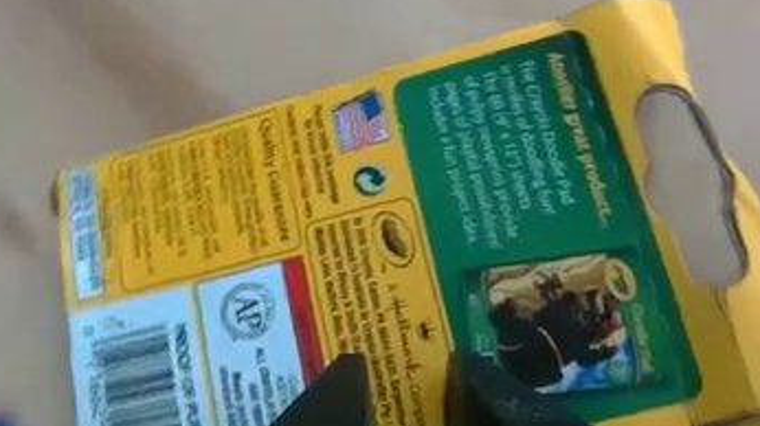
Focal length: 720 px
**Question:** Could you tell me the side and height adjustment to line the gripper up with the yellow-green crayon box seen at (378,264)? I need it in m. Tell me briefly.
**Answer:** Jog 0.006m to the left and 0.016m up.

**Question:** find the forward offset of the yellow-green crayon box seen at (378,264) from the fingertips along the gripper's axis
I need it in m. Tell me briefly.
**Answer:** 0.011m along the approach axis.

